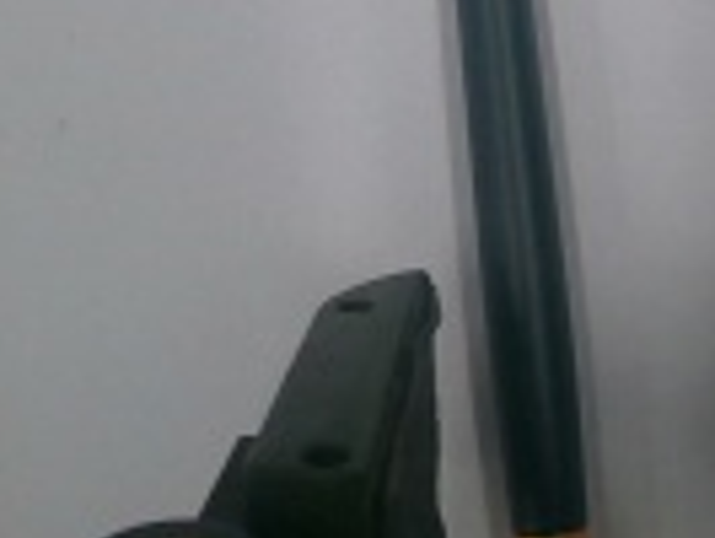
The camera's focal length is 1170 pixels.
Who's farther from the camera here, the surface at [362, 357] or the surface at [40, 481]?
a) the surface at [362, 357]
b) the surface at [40, 481]

b

Taking depth into account, what's the distance between the surface at [481, 164] and the surface at [40, 481]?
a) 26 millimeters
b) 57 millimeters
c) 124 millimeters
d) 272 millimeters

b

I need to know which is nearer the camera, the surface at [292, 524] or the surface at [61, 29].
a) the surface at [292, 524]
b) the surface at [61, 29]

a

Guess how far the surface at [481, 164] is from the lens.
a) 178 millimeters
b) 280 millimeters
c) 440 millimeters
d) 114 millimeters

d

how about the surface at [104, 185], is it farther than 200 millimeters from the camera
a) Yes
b) No

b

Let me know the depth of the surface at [190, 411].
a) 123 millimeters
b) 74 millimeters
c) 204 millimeters

a

